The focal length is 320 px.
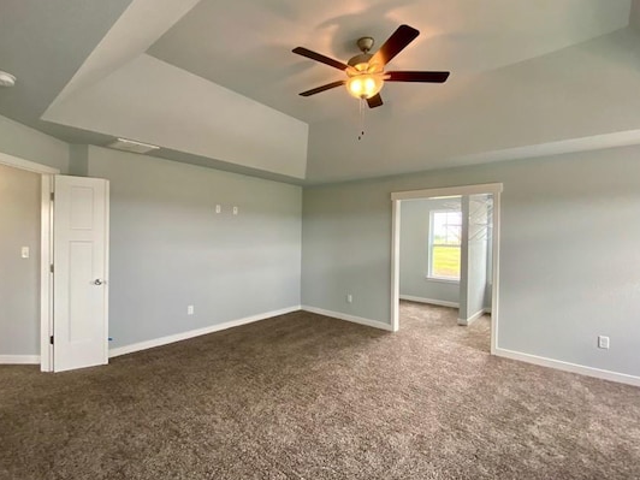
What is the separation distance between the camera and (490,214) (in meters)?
6.40

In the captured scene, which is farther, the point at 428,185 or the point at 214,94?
the point at 428,185

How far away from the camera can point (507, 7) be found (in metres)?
2.40

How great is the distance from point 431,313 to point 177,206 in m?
4.98

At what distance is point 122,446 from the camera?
214cm

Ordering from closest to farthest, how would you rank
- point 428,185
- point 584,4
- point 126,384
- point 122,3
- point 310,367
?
point 122,3 < point 584,4 < point 126,384 < point 310,367 < point 428,185

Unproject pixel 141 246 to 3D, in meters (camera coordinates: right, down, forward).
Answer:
(-2.27, 0.08, 3.93)

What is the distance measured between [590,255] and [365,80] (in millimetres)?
3136

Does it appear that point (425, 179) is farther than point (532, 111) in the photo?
Yes

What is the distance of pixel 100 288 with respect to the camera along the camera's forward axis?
3.42m

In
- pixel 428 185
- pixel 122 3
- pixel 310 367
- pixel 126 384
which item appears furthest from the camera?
pixel 428 185

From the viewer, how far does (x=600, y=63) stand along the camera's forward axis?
282 cm

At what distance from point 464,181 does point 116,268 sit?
15.0ft

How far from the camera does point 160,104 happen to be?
326cm

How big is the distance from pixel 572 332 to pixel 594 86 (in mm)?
2542

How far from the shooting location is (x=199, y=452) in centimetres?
213

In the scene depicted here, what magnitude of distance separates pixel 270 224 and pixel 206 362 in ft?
8.71

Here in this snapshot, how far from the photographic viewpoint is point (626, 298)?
349cm

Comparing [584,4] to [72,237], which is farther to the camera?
[72,237]

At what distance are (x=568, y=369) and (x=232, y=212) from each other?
472 centimetres

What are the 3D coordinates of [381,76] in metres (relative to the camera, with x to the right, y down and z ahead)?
(0.48, -1.29, 2.56)

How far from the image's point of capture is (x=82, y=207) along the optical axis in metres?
3.30

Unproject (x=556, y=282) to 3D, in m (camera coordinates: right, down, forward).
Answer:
(2.69, 0.48, 3.84)
